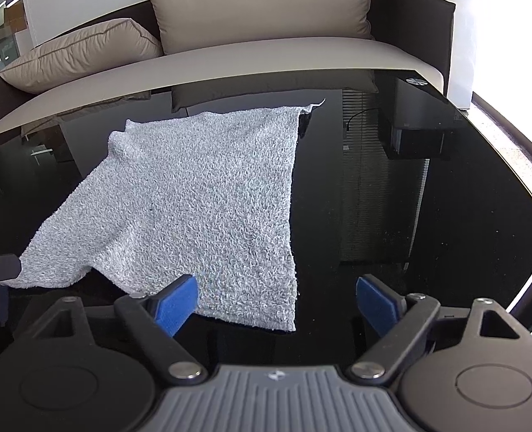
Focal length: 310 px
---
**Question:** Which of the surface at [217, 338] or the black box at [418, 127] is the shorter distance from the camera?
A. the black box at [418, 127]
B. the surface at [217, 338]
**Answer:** B

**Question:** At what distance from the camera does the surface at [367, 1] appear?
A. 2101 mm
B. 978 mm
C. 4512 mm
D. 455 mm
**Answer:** B

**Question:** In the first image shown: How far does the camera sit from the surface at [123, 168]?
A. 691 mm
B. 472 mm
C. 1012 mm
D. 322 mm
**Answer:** D

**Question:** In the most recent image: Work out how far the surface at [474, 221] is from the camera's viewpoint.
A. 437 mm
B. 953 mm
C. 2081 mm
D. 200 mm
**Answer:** D

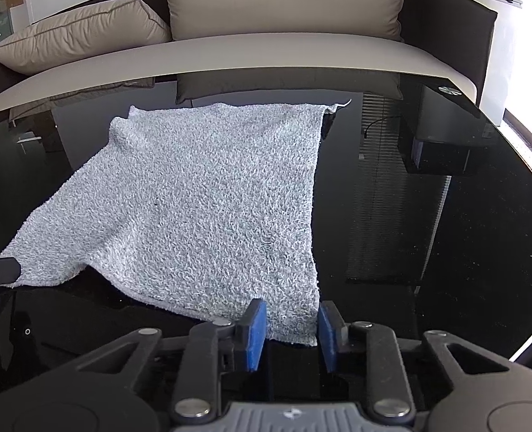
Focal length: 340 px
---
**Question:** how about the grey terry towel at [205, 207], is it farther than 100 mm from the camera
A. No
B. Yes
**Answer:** B

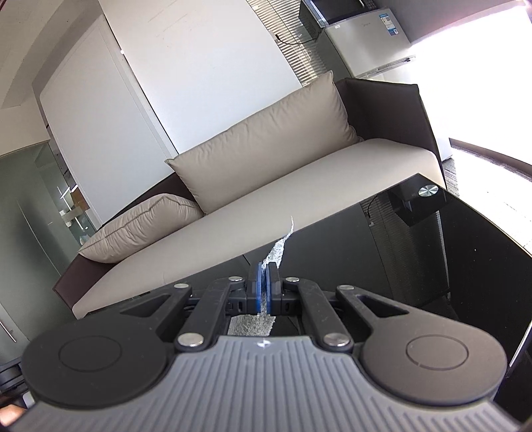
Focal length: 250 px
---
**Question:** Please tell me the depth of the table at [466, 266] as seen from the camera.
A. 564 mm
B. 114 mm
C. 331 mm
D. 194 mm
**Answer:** D

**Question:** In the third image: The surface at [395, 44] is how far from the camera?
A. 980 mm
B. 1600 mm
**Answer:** A

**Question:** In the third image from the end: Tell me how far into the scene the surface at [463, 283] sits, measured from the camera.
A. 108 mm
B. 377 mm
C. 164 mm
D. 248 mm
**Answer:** C

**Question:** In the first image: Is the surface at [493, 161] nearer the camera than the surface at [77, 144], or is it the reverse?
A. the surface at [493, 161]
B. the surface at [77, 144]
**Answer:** A

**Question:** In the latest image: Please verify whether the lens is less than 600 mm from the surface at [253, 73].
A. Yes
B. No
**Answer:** B

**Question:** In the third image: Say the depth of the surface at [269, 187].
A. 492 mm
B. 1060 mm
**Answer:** B

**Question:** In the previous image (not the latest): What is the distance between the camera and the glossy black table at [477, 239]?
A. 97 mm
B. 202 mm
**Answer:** B

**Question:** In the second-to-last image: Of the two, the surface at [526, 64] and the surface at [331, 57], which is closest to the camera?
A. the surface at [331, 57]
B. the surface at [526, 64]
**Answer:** A

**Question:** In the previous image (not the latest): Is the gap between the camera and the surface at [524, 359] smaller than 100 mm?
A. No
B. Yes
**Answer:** A

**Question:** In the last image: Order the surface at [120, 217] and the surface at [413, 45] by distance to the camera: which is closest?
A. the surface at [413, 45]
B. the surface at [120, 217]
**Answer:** A

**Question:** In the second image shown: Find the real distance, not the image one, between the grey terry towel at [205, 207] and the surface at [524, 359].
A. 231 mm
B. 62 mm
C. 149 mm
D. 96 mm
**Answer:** A

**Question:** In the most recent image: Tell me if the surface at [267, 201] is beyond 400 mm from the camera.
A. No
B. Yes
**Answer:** B

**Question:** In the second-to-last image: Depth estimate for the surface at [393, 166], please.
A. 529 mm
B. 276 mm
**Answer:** B

